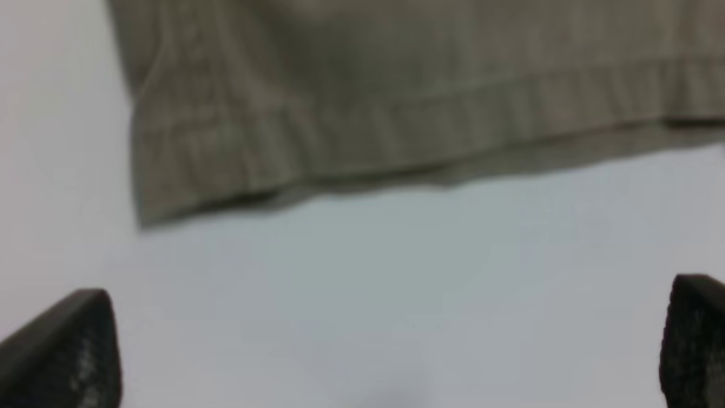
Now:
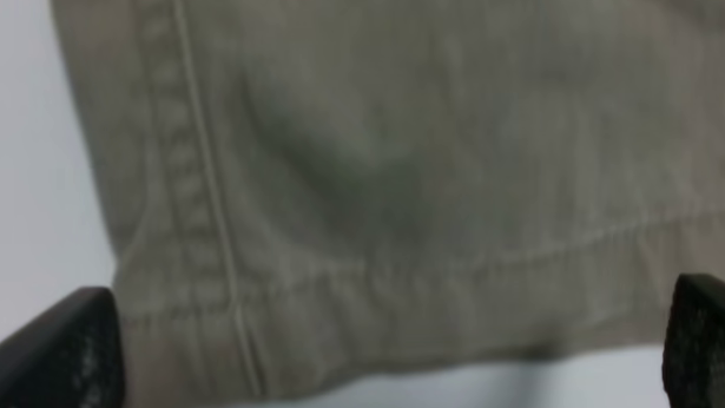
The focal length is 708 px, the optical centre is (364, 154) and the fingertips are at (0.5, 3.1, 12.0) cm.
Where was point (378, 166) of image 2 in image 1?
[322, 20]
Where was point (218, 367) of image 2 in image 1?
[212, 166]
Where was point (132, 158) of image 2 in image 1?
[148, 12]
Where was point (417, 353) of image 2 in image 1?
[355, 168]
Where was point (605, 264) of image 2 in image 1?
[490, 107]
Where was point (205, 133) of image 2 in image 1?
out of view
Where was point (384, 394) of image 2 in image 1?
[332, 207]
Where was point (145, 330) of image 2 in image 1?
[159, 142]
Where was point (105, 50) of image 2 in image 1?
out of view
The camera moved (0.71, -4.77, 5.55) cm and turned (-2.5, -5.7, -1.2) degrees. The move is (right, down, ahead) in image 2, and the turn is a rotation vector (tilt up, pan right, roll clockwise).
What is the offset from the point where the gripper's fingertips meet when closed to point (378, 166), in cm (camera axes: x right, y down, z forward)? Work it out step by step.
Same point in image 1: (322, 20)
Lens distortion: small
Corrected for the turn = (322, 20) rotated by (2.5, 5.7, 1.2) degrees = (396, -12)
Parallax in y = -12 - 166 = -178 px
Pixels from centre = -12 - 154 = -166 px
Depth = (focal length × move down - pixels from centre × move ahead) / parallax = (708 × (-4.77) - (-166) × 5.55) / (-178) = (-3377.16 - (-921.3)) / (-178) = -2455.86 / (-178) = 13.8 cm
Right of the camera = (x - centre x) × depth / focal length = (378 - 364) × 13.8 / 708 = 0.3 cm
Down from the camera = (y - centre y) × depth / focal length = (166 - 154) × 13.8 / 708 = 0.2 cm
From the fingertips = (right, down, depth) - fingertips = (0.3, 0.2, 13.8) - (0.5, 3.1, 12.0) = (-0.2, -2.9, 1.8) cm
Would the fingertips close on that exact spot? no
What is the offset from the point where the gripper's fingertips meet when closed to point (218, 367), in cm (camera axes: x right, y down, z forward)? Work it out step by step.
Same point in image 1: (212, 166)
Lens distortion: small
Corrected for the turn = (212, 166) rotated by (2.5, 5.7, 1.2) degrees = (284, 133)
Parallax in y = 133 - 367 = -234 px
Pixels from centre = 133 - 154 = -21 px
Depth = (focal length × move down - pixels from centre × move ahead) / parallax = (708 × (-4.77) - (-21) × 5.55) / (-234) = (-3377.16 - (-116.55)) / (-234) = -3260.61 / (-234) = 13.9 cm
Right of the camera = (x - centre x) × depth / focal length = (218 - 364) × 13.9 / 708 = -2.9 cm
Down from the camera = (y - centre y) × depth / focal length = (367 - 154) × 13.9 / 708 = 4.2 cm
From the fingertips = (right, down, depth) - fingertips = (-2.9, 4.2, 13.9) - (0.5, 3.1, 12.0) = (-3.4, 1.1, 1.9) cm
Would the fingertips close on that exact spot? maybe
